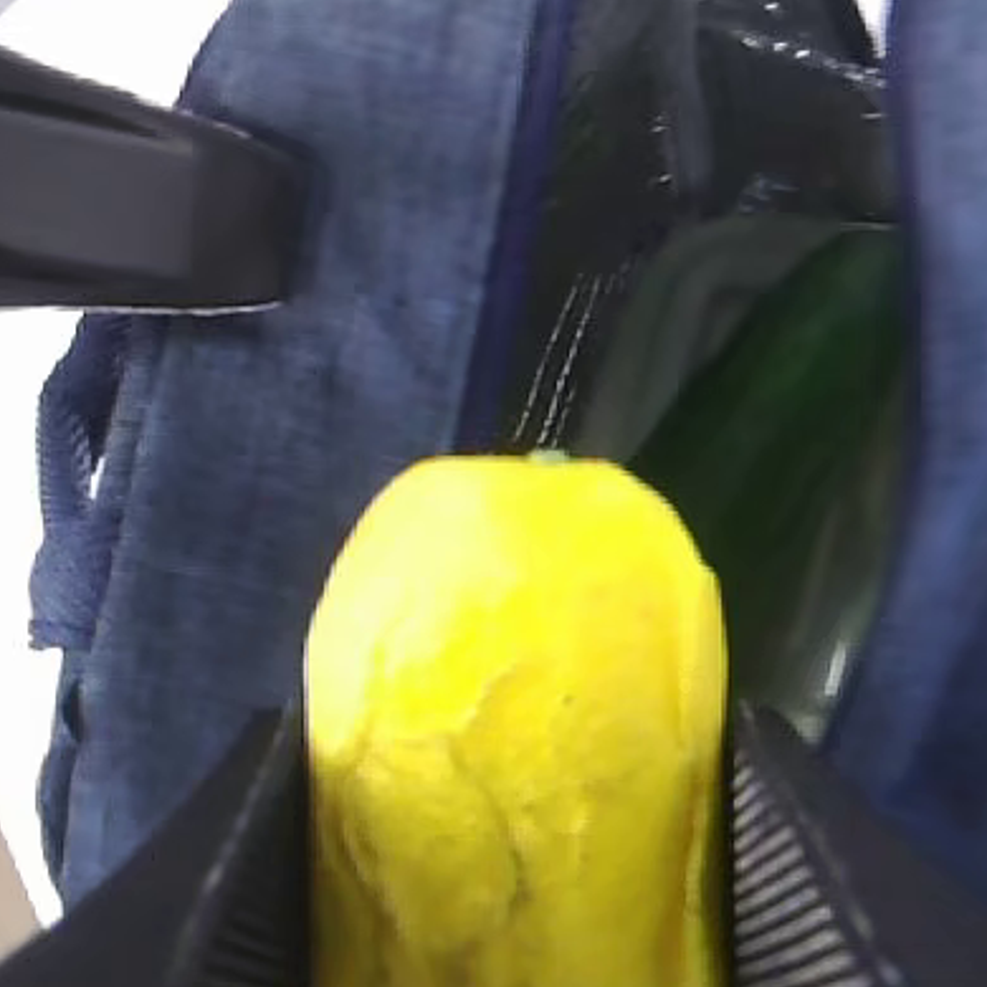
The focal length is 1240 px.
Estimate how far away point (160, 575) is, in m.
0.183
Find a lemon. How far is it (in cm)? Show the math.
Position in the image: (517, 808)
Endpoints: (312, 818), (717, 818)
Span in the image = 717 - 312 = 405 px
Actual span ≈ 3.4 cm
Distance from the camera = focal length × actual span / span in the image = 1240 × 3.4 / 405 = 10.4 cm
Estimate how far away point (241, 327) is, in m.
0.181
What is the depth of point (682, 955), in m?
0.104
